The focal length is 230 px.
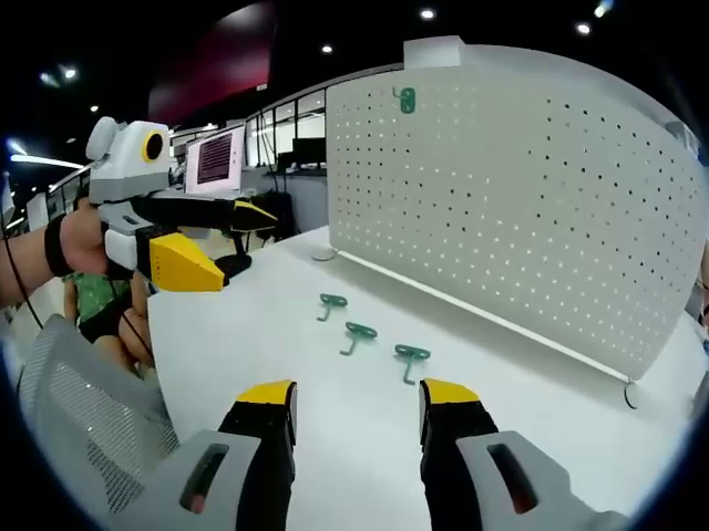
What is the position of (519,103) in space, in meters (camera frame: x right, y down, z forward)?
(0.197, -0.210, 0.177)

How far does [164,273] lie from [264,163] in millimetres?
5686

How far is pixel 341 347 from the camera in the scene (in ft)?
0.942

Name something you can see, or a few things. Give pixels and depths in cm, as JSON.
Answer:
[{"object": "big white perforated mounting plate", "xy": [532, 210], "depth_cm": 22.9}, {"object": "monitor", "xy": [215, 164], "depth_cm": 61.6}, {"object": "small green tag", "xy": [407, 100], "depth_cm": 27.7}, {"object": "white tabletop", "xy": [277, 332], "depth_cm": 30.7}]

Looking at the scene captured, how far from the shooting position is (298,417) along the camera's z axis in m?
0.199

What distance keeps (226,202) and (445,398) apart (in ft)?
0.730

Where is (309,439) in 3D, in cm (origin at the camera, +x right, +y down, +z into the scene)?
(-4.6, 15.8, 17.8)

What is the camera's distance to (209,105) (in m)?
0.433

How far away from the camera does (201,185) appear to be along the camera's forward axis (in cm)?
65.7

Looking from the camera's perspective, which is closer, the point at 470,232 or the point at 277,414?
the point at 277,414

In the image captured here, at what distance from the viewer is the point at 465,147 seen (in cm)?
25.7

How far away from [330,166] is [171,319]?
427 millimetres

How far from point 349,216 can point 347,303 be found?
0.633 ft

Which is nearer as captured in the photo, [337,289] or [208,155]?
[337,289]

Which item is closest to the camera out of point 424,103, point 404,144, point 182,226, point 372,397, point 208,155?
point 182,226

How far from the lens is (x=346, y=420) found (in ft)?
0.652

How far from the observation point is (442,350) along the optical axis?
0.919 feet

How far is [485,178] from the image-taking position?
0.845ft
